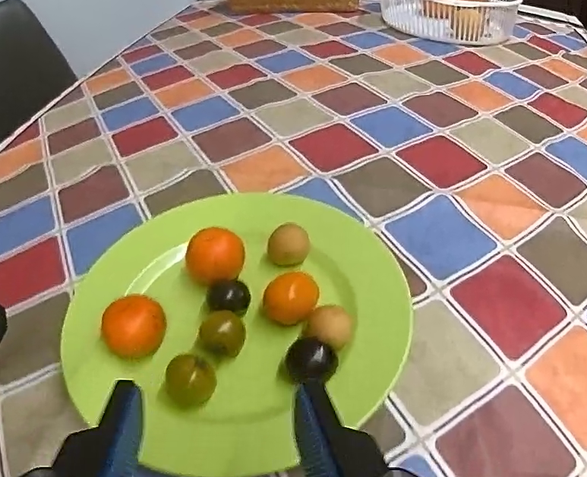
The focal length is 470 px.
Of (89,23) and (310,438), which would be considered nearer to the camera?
(310,438)

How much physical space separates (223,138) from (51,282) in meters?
0.232

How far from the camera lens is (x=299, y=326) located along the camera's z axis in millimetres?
288

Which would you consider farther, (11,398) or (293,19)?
(293,19)

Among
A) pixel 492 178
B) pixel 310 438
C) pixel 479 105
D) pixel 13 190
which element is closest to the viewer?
pixel 310 438

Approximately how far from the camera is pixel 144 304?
26.8 centimetres

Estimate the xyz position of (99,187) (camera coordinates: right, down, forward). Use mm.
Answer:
(-190, -52, 432)

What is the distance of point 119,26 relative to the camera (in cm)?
144.0

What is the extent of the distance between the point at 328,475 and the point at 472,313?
236mm

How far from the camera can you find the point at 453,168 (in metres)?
0.415

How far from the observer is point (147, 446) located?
0.217 metres

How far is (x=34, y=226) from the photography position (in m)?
0.394

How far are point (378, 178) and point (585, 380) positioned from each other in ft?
0.789

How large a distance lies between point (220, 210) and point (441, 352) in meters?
0.193

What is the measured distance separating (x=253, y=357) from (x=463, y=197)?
0.228 m

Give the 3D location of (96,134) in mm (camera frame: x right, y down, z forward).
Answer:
(-233, -130, 521)

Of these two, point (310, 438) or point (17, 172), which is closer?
point (310, 438)

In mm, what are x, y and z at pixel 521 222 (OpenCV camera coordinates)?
(191, -16, 358)

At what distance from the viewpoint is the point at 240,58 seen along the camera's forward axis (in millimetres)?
656

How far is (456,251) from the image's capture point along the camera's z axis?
336 mm

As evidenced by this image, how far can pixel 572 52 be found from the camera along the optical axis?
2.173ft

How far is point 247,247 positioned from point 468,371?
0.581 ft

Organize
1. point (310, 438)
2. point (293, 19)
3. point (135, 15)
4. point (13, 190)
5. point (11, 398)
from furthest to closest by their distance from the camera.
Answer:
point (135, 15) → point (293, 19) → point (13, 190) → point (11, 398) → point (310, 438)
